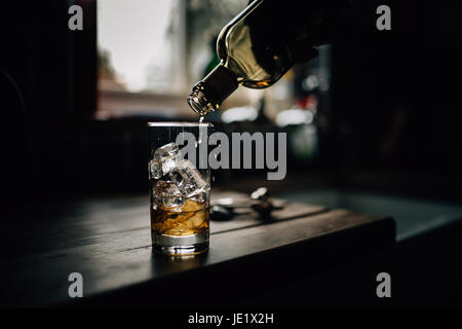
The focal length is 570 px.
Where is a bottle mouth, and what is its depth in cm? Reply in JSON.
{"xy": [199, 103], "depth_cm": 60.5}
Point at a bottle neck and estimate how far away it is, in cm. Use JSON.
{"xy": [213, 90], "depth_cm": 59.7}
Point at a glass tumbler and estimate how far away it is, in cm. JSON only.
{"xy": [179, 187], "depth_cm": 61.2}
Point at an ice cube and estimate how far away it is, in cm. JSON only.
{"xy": [188, 179], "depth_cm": 61.5}
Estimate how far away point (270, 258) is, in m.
0.620
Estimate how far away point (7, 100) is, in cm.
88.5
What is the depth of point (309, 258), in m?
0.666
